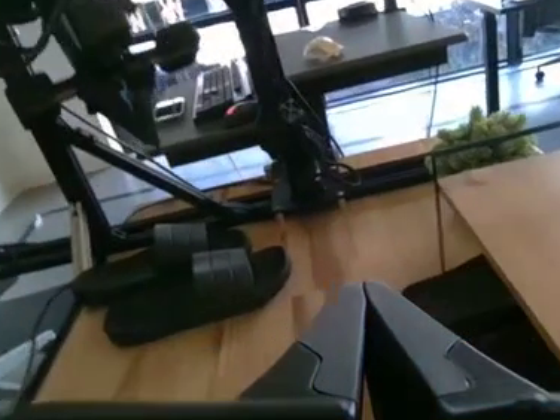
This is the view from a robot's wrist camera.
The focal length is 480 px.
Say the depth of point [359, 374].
2.5 in
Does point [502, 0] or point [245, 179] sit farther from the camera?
point [502, 0]
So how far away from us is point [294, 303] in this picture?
24.1 in
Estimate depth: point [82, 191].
29.8 in
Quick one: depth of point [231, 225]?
32.7 in
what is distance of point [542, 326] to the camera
11.9 in
